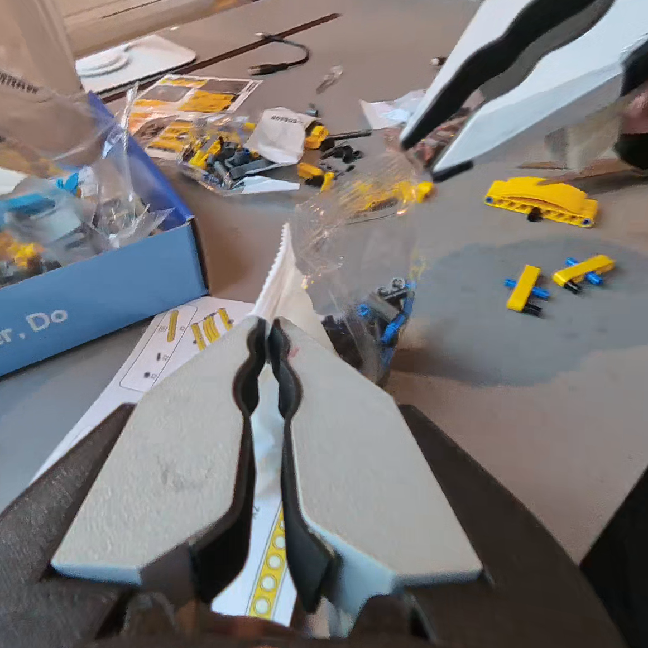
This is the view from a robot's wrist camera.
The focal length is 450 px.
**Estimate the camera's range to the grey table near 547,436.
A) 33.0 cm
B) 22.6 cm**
B)

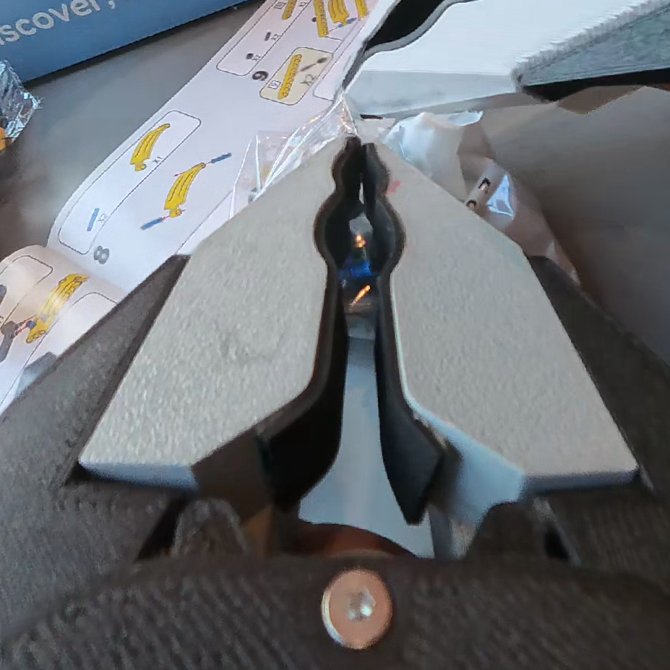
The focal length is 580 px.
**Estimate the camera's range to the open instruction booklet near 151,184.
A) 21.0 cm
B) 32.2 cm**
A)

